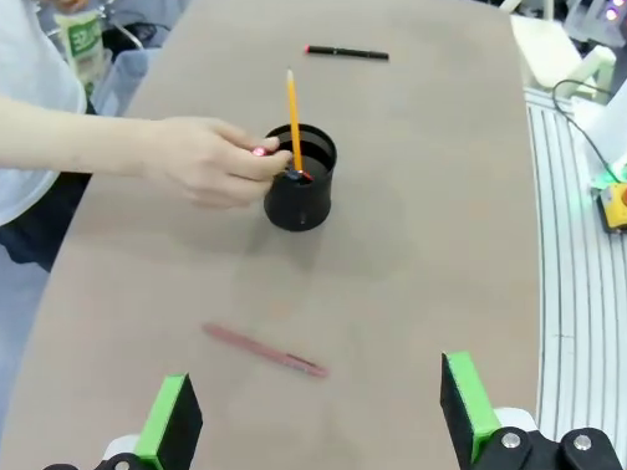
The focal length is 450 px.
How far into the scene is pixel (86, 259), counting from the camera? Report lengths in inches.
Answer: about 20 in
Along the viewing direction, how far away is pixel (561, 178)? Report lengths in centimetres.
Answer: about 76 cm
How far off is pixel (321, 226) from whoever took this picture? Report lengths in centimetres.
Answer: about 54 cm
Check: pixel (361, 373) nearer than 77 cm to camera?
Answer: yes
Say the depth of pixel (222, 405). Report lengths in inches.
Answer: about 18 in
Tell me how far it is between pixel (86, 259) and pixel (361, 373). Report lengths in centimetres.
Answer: about 36 cm
